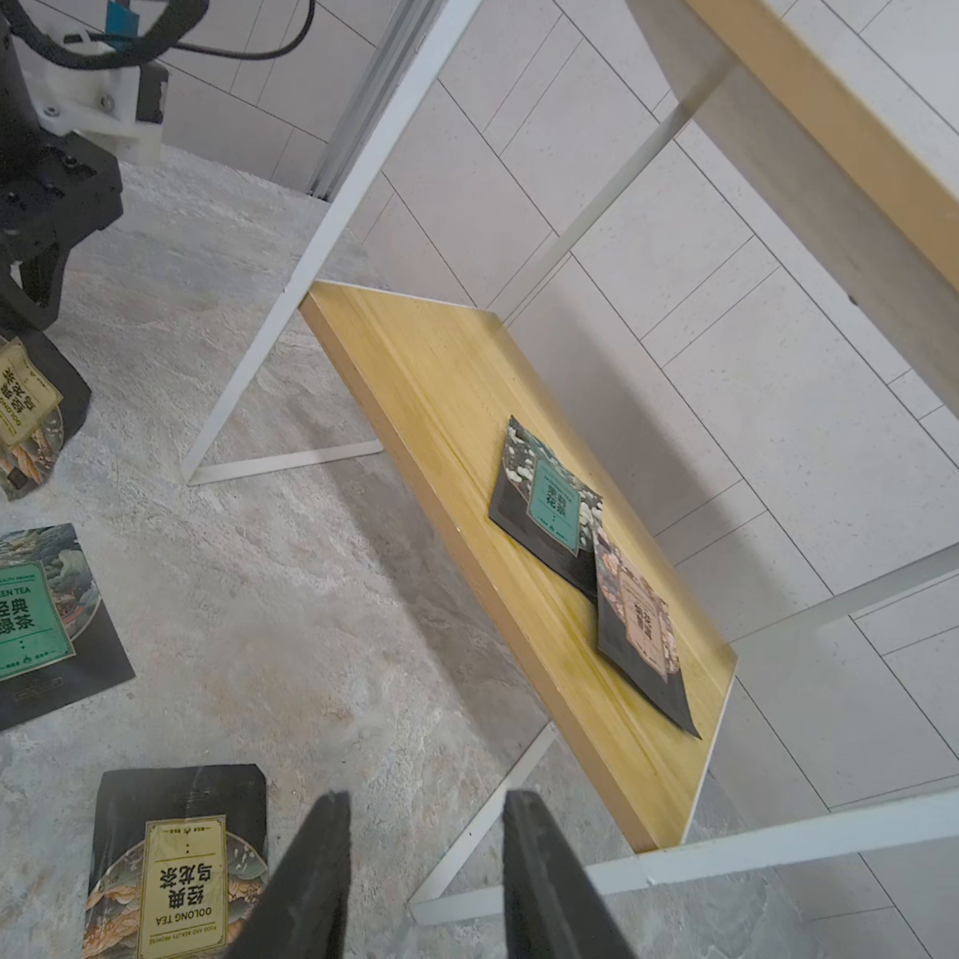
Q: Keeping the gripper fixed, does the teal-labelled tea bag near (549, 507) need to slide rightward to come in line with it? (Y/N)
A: N
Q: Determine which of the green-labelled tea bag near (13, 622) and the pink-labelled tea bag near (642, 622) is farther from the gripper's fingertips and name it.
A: the green-labelled tea bag
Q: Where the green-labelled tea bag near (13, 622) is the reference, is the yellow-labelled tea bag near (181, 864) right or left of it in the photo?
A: right
